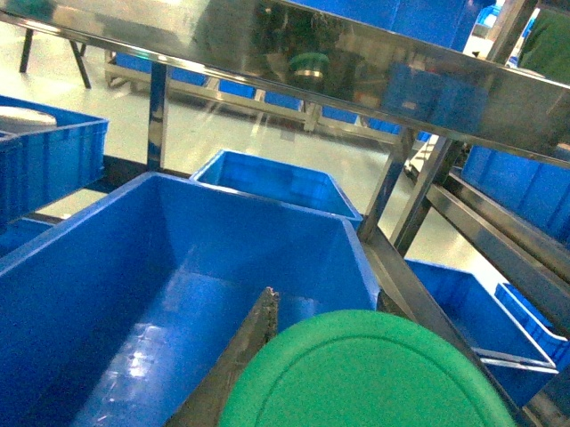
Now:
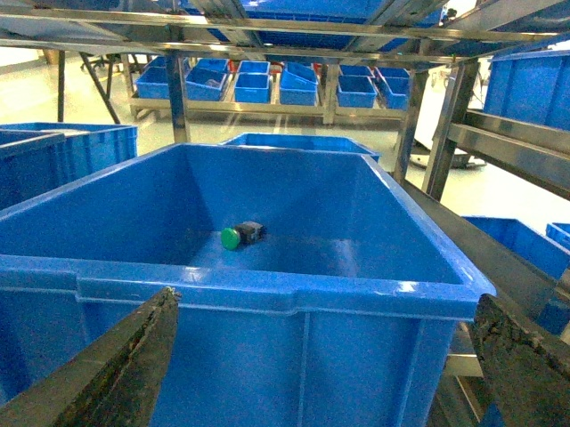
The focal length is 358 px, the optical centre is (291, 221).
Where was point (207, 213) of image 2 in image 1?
[170, 248]
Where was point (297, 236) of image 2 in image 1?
[261, 287]
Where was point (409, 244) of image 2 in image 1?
hidden
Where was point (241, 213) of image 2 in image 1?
[208, 254]
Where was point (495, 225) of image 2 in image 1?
[451, 278]
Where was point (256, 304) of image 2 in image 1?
out of view
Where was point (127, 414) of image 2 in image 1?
on the gripper
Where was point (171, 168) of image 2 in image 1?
[139, 203]
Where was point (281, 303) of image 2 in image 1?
out of view
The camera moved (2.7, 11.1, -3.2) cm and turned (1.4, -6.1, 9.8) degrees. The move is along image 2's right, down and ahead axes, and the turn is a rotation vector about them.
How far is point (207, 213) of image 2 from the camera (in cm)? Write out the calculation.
Same point in image 1: (170, 248)
Lens distortion: small
Without the rotation = (170, 248) rotated by (-1.4, 6.1, -9.8) degrees = (218, 272)
Disparity in y = 272 - 213 = 59 px
Pixels from centre = 272 - 221 = 51 px
Depth = (focal length * move down - pixels from centre * move ahead) / disparity = (358 * 11.1 - 51 * (-3.2)) / 59 = (3973.8 - (-163.2)) / 59 = 4137 / 59 = 70.1 cm
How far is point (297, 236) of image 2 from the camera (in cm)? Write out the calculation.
Same point in image 1: (261, 287)
Lens distortion: small
Without the rotation = (261, 287) rotated by (-1.4, 6.1, -9.8) degrees = (311, 297)
Disparity in y = 297 - 236 = 61 px
Pixels from centre = 297 - 221 = 76 px
Depth = (focal length * move down - pixels from centre * move ahead) / disparity = (358 * 11.1 - 76 * (-3.2)) / 61 = (3973.8 - (-243.2)) / 61 = 4217 / 61 = 69.1 cm
